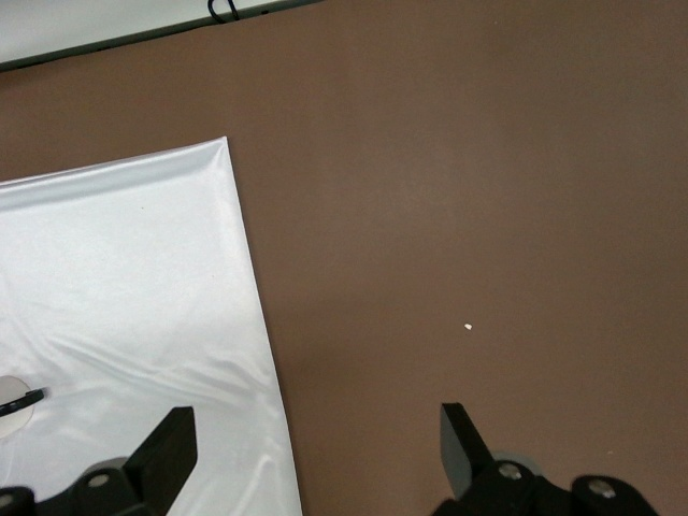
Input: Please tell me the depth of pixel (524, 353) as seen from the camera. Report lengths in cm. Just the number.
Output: 63.2
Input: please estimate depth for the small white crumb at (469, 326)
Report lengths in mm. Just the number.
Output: 632
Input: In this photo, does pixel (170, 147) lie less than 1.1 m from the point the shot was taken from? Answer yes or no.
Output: yes
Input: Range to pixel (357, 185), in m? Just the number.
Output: 0.628
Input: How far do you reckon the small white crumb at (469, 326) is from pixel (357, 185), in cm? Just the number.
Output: 27.3
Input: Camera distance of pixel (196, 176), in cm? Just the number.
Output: 62.9
